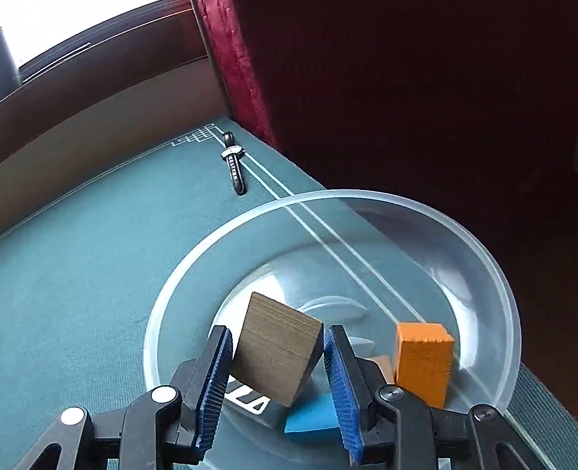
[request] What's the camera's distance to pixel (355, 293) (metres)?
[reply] 0.218 metres
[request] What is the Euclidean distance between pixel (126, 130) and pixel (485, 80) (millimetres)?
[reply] 760 millimetres
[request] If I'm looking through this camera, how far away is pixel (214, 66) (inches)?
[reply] 19.3 inches
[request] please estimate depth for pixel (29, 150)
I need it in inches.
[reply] 18.1 inches
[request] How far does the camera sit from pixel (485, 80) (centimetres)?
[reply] 53.7 centimetres
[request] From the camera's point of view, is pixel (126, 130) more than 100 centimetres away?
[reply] no
